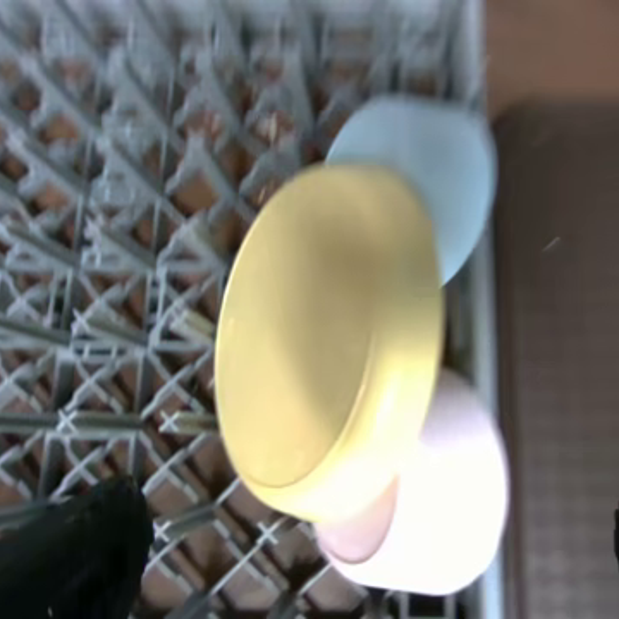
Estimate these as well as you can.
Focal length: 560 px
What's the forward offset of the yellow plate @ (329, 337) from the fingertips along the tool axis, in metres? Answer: About 0.140 m, forward only.
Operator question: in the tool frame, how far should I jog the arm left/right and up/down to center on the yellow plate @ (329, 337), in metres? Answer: Go 0.022 m to the left and 0.045 m down.
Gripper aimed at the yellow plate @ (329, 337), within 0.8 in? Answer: No.
